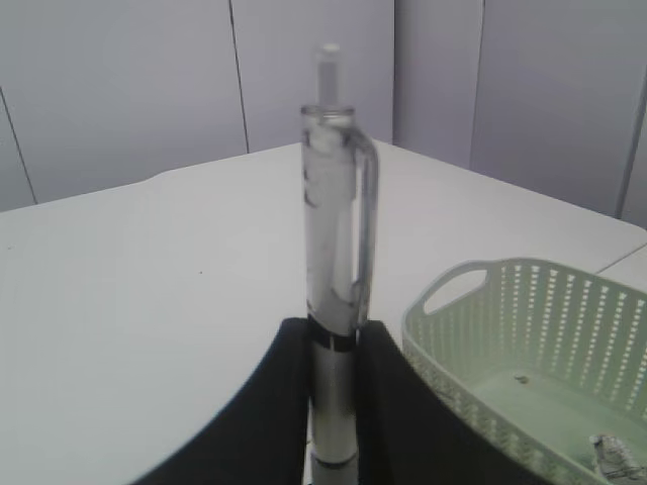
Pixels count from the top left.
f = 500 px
### Is the camera more than 4.2 cm away from the pen near column 335, row 201? Answer in JSON.
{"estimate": true}

### Judging from the image, how far is the basket near column 526, row 343 from the pen near column 335, row 201, in centimeters? Answer in JSON.
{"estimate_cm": 34}

### Not the pixel distance, the real one: how far is pixel column 493, row 118 from pixel column 273, row 83, in centimeters? Answer in JSON.
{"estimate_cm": 45}

